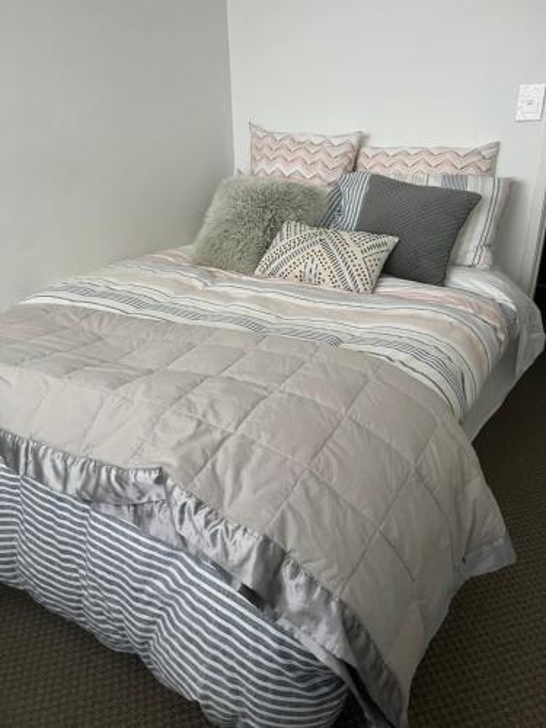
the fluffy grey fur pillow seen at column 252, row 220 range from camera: 2.9 m
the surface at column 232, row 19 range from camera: 3.5 m
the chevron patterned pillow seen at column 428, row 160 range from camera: 3.0 m
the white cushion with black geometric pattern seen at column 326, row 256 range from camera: 2.7 m
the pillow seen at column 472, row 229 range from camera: 2.8 m
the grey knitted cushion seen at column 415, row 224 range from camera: 2.7 m
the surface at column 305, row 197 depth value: 2.9 m
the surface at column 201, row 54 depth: 3.4 m
